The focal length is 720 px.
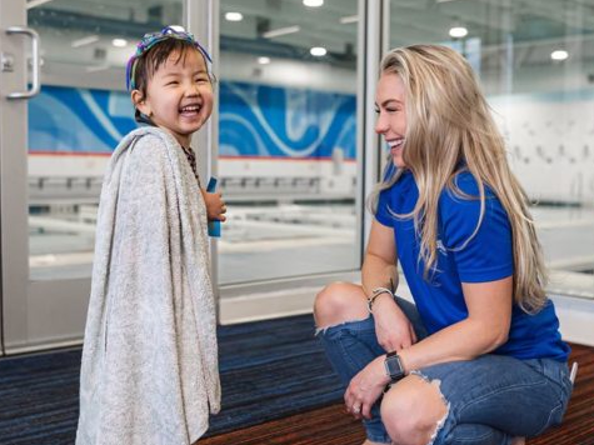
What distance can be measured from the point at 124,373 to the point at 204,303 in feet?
0.62

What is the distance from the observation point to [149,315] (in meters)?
1.29

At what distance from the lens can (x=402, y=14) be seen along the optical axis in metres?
4.24

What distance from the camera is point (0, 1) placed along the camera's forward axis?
106 inches

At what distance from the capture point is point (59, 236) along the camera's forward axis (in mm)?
3081

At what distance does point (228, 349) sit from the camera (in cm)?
293

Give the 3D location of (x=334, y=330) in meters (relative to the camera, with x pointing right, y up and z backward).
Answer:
(0.08, -0.24, -1.57)

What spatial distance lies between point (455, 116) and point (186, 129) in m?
0.52

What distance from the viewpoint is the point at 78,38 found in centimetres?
300

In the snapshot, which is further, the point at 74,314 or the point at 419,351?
the point at 74,314

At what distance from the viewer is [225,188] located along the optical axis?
12.6ft

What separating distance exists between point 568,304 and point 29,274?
2.35m

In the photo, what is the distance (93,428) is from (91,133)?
2.00 metres

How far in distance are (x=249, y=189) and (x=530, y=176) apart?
1.56 meters

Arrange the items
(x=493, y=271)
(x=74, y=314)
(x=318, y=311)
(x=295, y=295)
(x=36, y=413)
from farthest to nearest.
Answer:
(x=295, y=295)
(x=74, y=314)
(x=36, y=413)
(x=318, y=311)
(x=493, y=271)

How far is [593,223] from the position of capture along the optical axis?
3.58 meters

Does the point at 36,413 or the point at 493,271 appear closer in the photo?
the point at 493,271

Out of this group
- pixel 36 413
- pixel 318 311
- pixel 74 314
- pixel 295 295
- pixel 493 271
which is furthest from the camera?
pixel 295 295

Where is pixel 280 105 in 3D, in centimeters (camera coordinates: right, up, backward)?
(-9, 65, -397)

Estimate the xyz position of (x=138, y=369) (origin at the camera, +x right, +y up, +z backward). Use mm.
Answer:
(-291, -269, -1306)

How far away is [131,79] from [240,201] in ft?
8.32

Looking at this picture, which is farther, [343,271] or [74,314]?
[343,271]

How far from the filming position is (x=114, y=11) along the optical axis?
3152 millimetres
